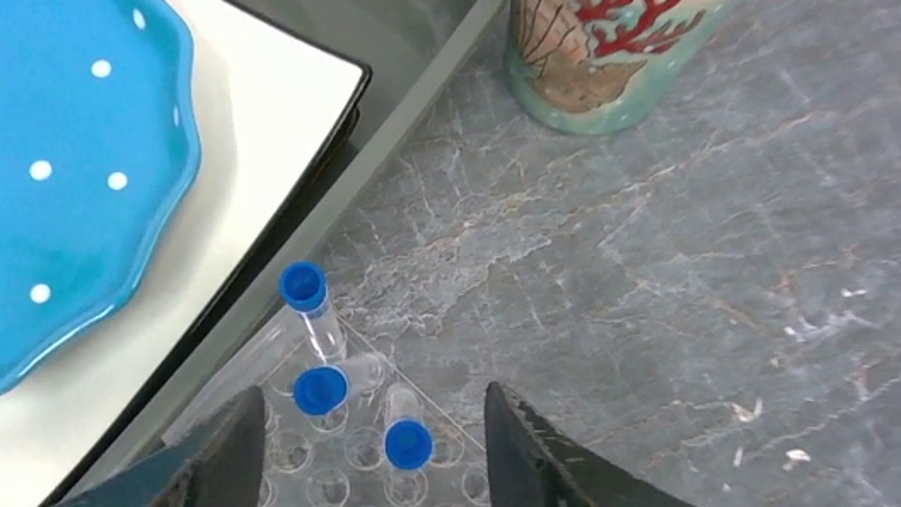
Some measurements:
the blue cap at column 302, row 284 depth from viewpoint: 19.6 centimetres
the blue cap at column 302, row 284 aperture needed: 1.3 centimetres
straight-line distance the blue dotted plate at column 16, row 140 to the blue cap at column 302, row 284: 13.6 centimetres
